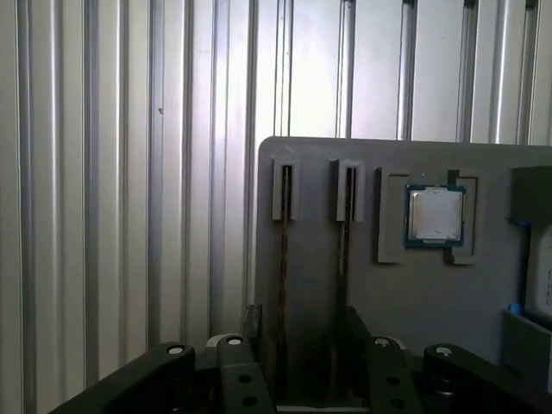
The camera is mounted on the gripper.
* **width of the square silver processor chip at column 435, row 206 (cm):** 3.2
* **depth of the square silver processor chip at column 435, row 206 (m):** 0.200
